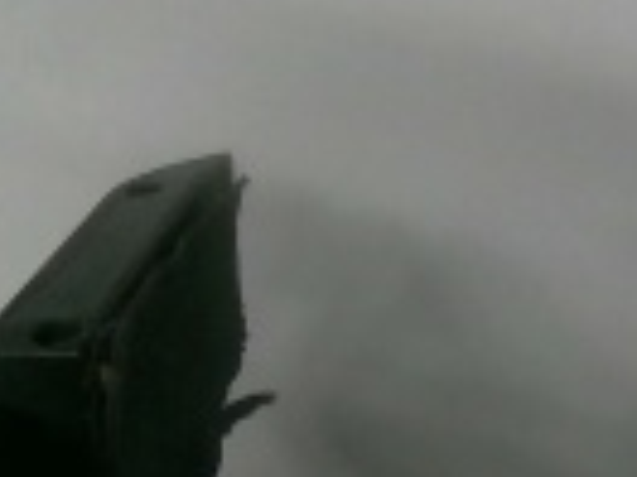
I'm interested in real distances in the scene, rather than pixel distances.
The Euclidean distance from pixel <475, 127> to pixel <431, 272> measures 2 centimeters.
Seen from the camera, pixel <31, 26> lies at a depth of 14 centimeters.
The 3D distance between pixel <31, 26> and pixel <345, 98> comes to 4 centimeters.
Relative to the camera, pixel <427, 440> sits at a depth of 12 centimeters.
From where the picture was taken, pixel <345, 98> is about 13 centimeters away.
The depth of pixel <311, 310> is 12 centimeters.
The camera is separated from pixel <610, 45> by 13 centimeters.
